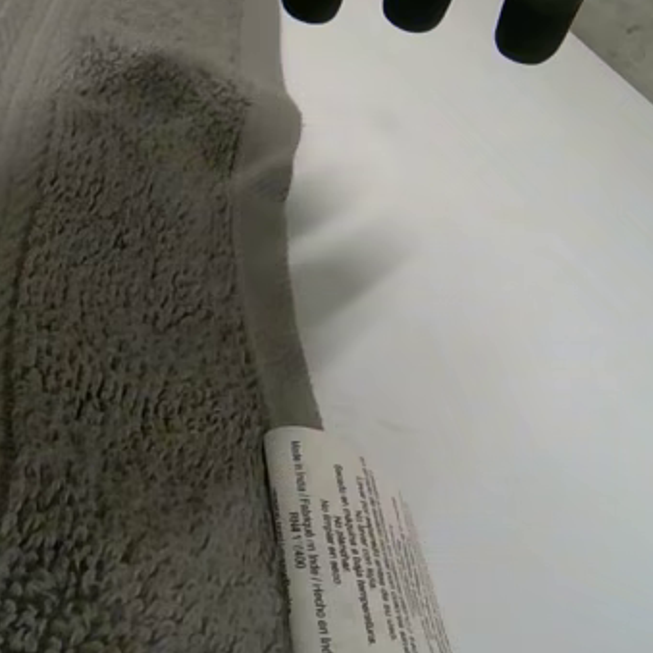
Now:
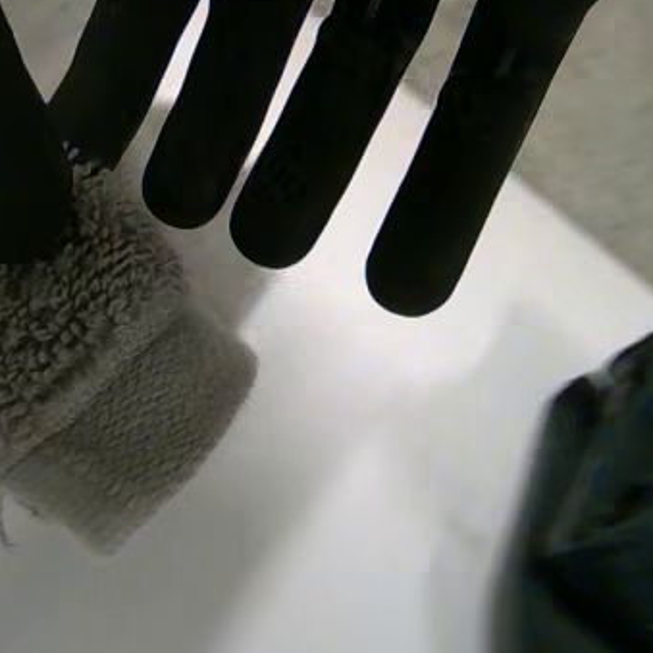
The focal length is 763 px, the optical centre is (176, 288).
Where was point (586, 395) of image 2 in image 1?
out of view
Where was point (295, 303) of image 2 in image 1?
[599, 345]
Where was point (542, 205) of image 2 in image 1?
out of view
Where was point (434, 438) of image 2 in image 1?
out of view
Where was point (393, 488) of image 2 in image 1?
out of view
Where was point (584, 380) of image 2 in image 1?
out of view
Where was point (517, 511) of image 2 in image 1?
out of view
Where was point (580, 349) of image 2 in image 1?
out of view
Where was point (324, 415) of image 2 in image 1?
out of view
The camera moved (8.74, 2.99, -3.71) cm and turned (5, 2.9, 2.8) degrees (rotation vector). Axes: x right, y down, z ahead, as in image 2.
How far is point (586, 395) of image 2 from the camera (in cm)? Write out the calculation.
Match in image 1: out of view, so can't triangulate
Depth by eye ≈ 33.3 cm
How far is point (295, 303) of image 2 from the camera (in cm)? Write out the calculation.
Match in image 1: (599, 345)
Lens distortion: small
With the camera's turn undone = (599, 345) rotated by (-5, -2.9, -2.8) degrees = (557, 391)
Parallax in x = 557 − 295 = 262 px
Pixels from centre = 557 − 176 = 381 px
Depth = (focal length × move right − pixels from centre × move ahead) ÷ parallax = (763 × 8.74 − 381 × (-3.71)) ÷ 262 = (6668.62 − (-1413.51)) ÷ 262 = 8082.13 ÷ 262 = 30.8 cm
